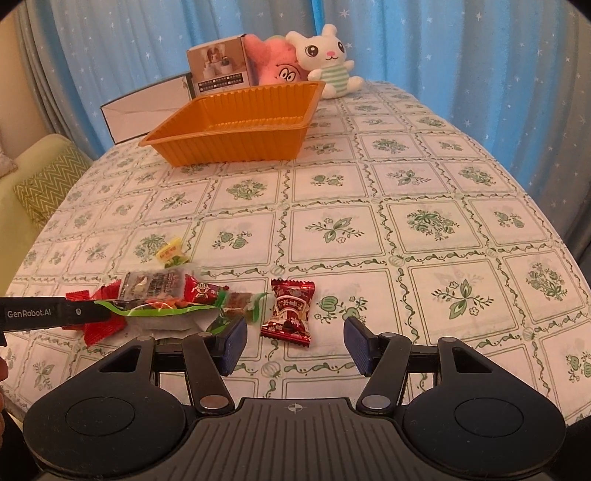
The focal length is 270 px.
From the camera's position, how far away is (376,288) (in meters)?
0.212

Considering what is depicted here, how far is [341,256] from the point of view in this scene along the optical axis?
24.0 centimetres

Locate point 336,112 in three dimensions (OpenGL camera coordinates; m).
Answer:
(0.081, 0.277, -0.481)

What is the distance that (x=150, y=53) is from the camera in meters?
0.729

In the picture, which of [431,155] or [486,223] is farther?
[431,155]

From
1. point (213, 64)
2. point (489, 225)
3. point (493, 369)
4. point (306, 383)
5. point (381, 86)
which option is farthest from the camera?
point (381, 86)

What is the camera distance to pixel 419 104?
0.482 m

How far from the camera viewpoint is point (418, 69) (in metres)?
0.647

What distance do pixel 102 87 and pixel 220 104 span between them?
99.9 cm

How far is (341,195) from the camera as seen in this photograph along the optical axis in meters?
0.299

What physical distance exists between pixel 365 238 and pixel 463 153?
0.253m

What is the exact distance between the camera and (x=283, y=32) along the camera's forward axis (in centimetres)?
60.5

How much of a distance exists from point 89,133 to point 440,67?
1635mm

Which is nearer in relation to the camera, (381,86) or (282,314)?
(282,314)

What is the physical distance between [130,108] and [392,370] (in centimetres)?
77.0

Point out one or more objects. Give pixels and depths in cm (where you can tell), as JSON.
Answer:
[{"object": "pink plush", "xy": [275, 62], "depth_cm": 52.2}, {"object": "printed box", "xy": [219, 68], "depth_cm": 51.5}, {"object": "dark red candy", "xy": [290, 313], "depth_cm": 18.9}, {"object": "white rabbit plush", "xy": [327, 61], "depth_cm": 48.8}, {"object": "empty orange tray", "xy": [236, 127]}]

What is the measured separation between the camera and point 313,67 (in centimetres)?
50.4

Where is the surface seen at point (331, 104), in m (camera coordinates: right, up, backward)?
(0.079, 0.323, -0.523)
